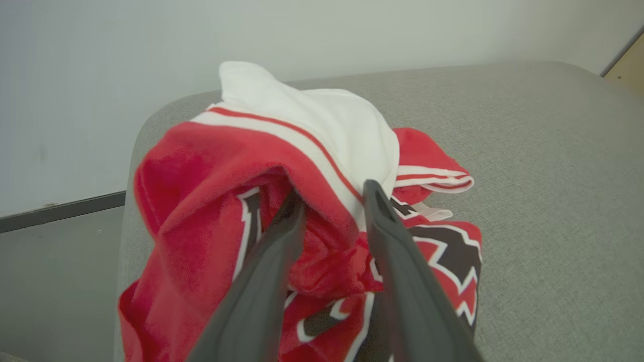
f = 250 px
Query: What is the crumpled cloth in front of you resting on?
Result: The crumpled cloth is resting on a grey surface.
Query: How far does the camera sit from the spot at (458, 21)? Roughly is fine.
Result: about 49 cm
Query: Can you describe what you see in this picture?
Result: A crumpled red, white and black garment lies on a grey surface by a pale wall, with two dark, blurry gripper fingers in front of it.
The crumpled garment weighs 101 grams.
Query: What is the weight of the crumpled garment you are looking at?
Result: The crumpled garment weighs 101 grams.
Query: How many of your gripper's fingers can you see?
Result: Two fingers
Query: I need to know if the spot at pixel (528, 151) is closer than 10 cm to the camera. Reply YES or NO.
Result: NO
